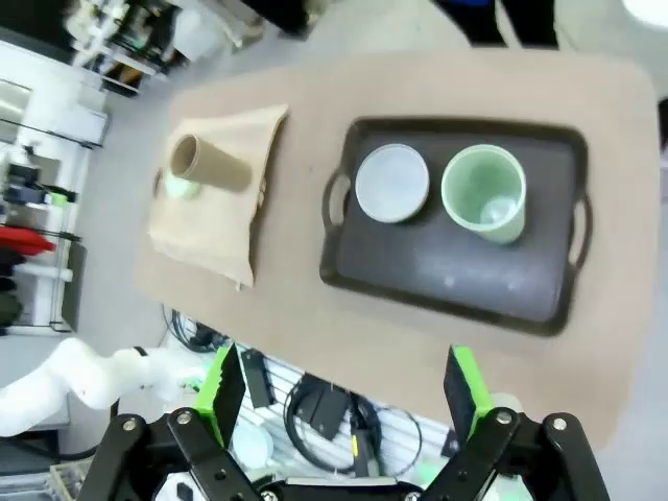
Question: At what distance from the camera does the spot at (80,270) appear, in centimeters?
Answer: 326.6 cm

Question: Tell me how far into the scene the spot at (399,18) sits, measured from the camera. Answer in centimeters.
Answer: 164.7 cm

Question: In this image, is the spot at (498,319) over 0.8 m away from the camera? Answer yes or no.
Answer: no

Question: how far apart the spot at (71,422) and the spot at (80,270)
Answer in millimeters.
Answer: 1742 mm

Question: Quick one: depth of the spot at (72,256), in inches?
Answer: 134.8 in

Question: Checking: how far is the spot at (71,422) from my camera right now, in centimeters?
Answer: 320.9 cm

